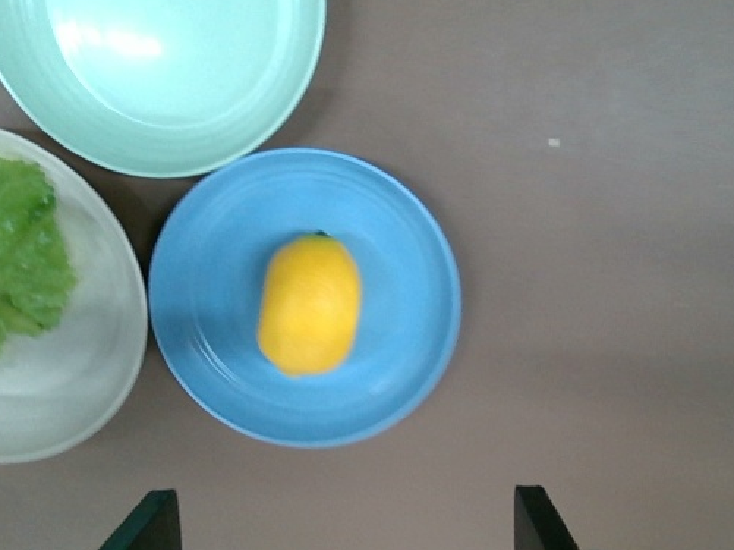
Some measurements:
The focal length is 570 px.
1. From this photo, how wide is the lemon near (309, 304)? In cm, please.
5.6 centimeters
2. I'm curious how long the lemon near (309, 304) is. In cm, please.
8.4 centimeters
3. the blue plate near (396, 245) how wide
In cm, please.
19.8 centimeters
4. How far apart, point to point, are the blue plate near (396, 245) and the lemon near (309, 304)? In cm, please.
7.6 centimeters
